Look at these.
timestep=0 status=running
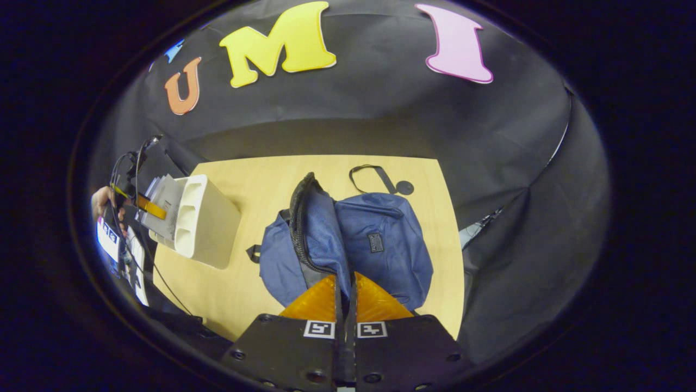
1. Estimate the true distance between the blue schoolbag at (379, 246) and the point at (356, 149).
About 15.2 in.
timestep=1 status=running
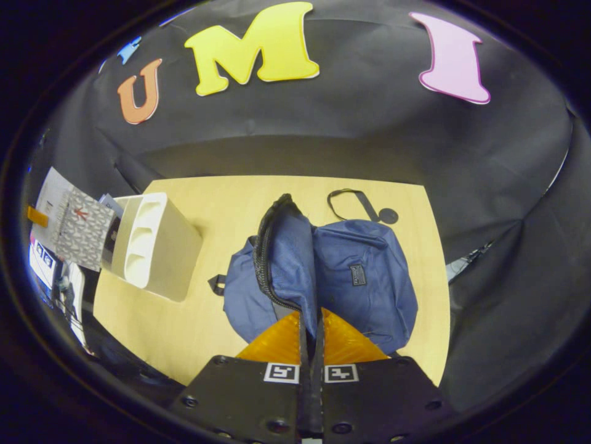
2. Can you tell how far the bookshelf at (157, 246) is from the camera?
About 13.8 in.
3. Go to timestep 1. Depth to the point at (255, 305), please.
About 14.3 in.
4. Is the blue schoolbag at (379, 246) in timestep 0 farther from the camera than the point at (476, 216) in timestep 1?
No.
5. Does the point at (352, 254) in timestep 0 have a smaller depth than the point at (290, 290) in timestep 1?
No.
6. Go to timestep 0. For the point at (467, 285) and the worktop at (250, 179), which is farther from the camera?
The point at (467, 285).
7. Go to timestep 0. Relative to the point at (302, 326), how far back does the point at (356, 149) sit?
About 20.4 in.
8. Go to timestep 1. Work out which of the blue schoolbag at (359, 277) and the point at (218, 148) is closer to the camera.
The blue schoolbag at (359, 277).
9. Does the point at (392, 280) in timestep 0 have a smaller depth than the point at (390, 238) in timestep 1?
Yes.
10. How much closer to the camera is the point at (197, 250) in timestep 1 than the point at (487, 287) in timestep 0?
5.3 in.
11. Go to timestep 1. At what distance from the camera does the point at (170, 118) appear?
About 19.1 in.
